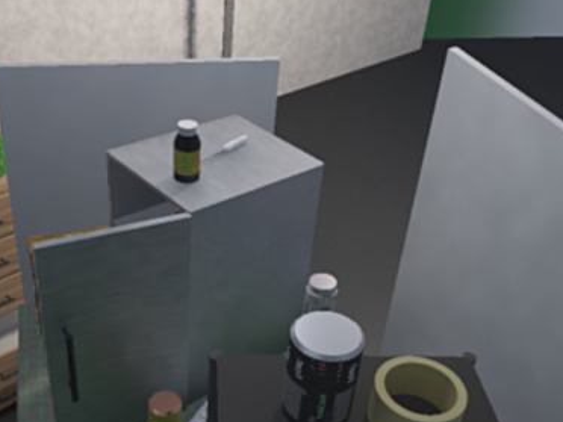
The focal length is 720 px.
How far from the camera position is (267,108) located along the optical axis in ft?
5.747

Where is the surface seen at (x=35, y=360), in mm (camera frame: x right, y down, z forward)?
(-469, 285, 1337)

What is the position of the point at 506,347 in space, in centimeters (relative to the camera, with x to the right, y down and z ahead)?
(41.9, 25.4, 134.3)

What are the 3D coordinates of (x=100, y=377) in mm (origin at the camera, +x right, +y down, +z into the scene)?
(-289, 265, 1122)

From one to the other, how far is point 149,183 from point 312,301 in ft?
1.425

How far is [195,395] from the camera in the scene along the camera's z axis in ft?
4.199

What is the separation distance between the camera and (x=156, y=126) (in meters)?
1.691

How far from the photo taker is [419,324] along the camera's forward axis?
1665 mm

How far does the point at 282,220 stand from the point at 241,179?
0.111 m

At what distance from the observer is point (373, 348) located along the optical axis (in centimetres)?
283.4

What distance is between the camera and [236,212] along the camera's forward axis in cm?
113.4

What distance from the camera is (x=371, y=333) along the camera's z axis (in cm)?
291.2

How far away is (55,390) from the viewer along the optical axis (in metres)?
1.090

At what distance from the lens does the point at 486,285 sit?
1393mm
